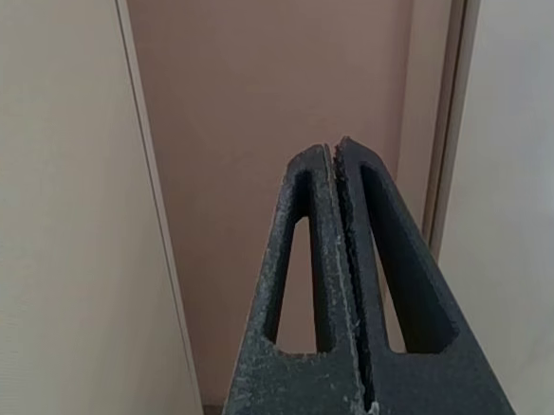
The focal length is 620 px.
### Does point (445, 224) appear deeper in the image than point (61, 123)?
yes

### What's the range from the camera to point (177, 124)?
About 645 mm from the camera.

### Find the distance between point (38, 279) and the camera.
I'd say 330 mm.

